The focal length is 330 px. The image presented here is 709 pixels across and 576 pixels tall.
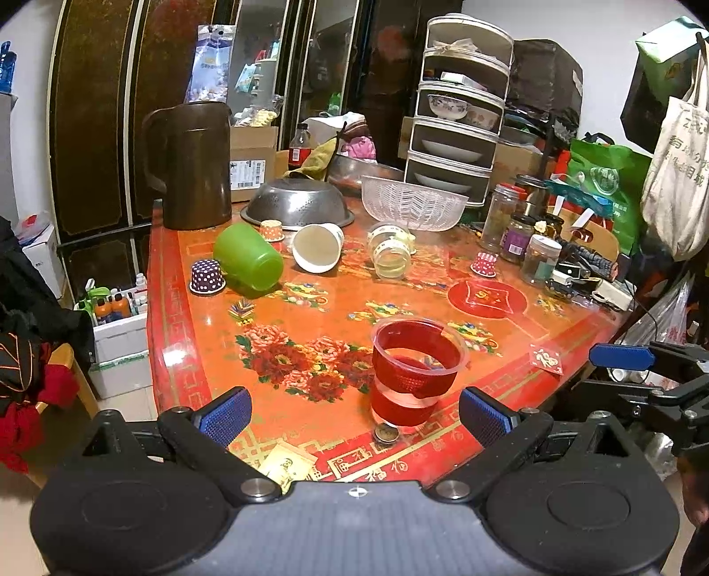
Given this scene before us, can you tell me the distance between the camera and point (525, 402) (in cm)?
30.4

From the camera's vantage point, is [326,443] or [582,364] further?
[582,364]

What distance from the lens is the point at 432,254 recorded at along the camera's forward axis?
0.61 m

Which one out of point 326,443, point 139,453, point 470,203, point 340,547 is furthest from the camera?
point 470,203

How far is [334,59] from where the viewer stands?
1.10 m

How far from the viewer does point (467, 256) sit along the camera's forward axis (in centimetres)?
63.5

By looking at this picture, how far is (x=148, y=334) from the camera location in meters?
0.32

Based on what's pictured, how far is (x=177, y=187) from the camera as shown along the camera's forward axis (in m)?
0.54

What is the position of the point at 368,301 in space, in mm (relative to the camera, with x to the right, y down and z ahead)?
(18, -15, 435)

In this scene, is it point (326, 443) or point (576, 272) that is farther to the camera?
point (576, 272)

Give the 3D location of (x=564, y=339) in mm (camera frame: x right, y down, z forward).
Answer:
(315, 39, 421)

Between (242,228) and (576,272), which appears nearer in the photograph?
(242,228)

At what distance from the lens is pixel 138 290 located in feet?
3.46

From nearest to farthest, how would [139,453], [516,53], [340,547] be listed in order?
[340,547] < [139,453] < [516,53]

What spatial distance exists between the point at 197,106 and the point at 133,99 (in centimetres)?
64.4

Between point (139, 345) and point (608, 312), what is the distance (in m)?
1.41

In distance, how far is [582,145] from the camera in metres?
0.90

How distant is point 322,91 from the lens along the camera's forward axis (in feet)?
3.84

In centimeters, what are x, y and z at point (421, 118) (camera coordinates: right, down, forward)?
(17.0, -49.2, 71.8)

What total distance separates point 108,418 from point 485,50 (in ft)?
2.94

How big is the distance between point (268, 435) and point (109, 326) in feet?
3.38

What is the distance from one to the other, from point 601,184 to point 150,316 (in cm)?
129.2

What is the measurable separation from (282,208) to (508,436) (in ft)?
2.07
